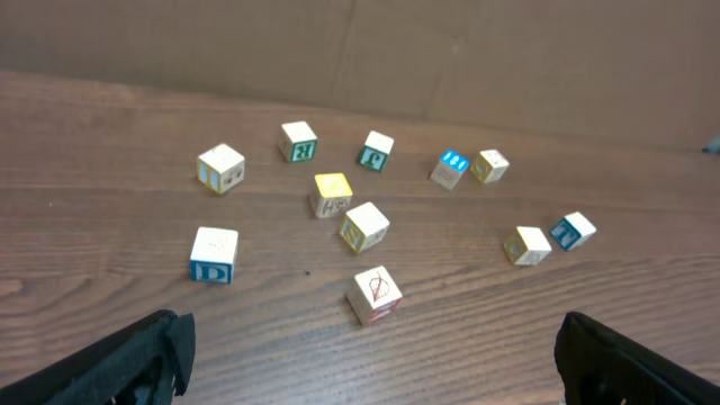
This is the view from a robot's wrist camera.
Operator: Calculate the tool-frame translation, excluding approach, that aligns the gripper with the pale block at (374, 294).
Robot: Move 10 mm right and 113 mm down.
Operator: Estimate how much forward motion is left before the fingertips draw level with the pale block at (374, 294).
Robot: 151 mm along the approach axis.
